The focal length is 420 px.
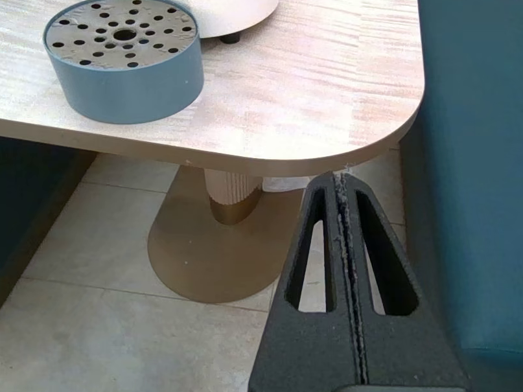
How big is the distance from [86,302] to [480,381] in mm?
874

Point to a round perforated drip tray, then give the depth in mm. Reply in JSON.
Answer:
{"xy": [122, 58], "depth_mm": 330}

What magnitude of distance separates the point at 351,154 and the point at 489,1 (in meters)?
1.22

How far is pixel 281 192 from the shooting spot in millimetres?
1248

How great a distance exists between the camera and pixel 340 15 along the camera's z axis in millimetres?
487

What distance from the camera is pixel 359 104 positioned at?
1.240ft

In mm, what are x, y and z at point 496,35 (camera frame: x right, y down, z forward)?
(644, -440, 1088)

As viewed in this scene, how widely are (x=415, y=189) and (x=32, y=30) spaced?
77.0 centimetres

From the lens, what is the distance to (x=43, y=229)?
1.13 m

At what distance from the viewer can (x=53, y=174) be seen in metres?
1.12

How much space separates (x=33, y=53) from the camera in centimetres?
41.5

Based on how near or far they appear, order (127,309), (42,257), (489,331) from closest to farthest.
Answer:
(489,331) < (127,309) < (42,257)

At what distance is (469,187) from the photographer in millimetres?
732

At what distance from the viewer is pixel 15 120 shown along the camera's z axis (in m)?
0.35

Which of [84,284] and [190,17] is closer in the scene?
[190,17]

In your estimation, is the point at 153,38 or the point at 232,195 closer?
the point at 153,38

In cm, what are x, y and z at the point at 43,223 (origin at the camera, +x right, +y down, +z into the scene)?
(-55.8, 7.1, 112.2)

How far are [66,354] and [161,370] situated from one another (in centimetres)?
22.0
